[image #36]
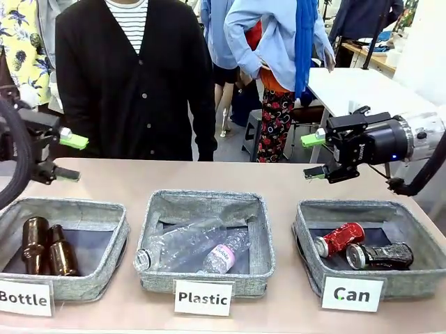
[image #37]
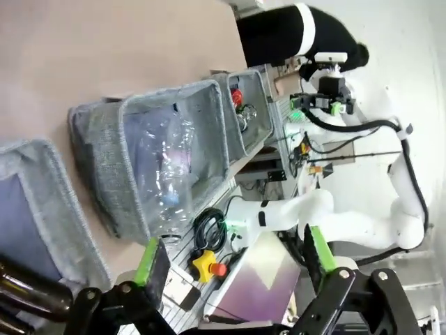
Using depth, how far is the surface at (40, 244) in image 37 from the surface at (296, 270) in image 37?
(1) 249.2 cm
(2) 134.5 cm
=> 2
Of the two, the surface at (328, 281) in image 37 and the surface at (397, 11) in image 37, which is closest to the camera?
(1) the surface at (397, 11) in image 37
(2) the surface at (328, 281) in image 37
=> 2
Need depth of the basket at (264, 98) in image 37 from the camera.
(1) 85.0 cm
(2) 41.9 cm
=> 1
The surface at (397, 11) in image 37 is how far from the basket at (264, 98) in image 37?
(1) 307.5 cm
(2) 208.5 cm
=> 1
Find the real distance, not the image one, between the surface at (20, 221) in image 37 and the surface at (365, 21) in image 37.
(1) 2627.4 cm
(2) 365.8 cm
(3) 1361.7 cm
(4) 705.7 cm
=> 2
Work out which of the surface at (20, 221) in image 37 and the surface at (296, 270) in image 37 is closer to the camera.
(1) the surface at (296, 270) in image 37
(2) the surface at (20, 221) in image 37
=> 2
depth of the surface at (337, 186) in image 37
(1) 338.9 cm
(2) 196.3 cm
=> 1
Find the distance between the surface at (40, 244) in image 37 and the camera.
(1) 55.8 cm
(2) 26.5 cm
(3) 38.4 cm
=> 2
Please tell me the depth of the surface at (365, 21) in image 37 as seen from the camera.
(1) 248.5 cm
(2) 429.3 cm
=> 1
